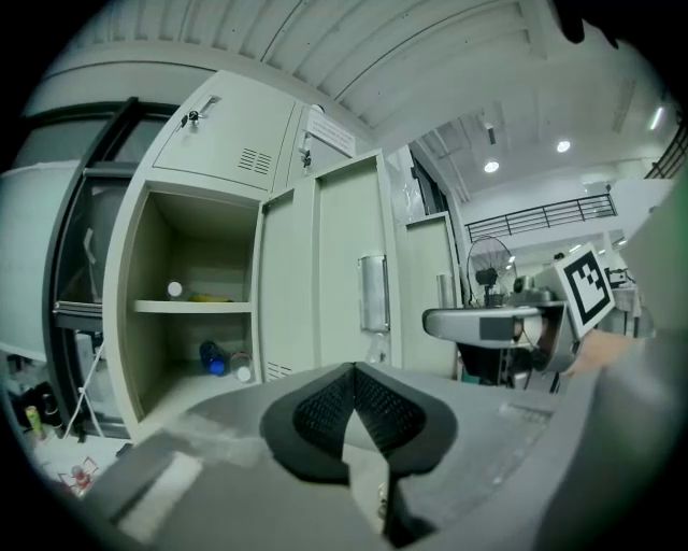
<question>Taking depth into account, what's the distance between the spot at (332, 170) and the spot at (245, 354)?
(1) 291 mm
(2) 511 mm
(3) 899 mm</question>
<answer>2</answer>
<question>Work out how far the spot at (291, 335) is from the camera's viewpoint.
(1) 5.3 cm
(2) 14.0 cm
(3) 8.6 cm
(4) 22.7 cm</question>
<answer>4</answer>
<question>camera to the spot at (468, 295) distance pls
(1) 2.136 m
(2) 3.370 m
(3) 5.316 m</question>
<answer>1</answer>
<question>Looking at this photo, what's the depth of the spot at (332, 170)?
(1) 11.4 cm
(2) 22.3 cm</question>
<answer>2</answer>
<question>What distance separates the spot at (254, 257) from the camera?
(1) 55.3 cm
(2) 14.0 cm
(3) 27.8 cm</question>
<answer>3</answer>
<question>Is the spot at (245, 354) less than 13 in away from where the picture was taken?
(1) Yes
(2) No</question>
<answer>2</answer>
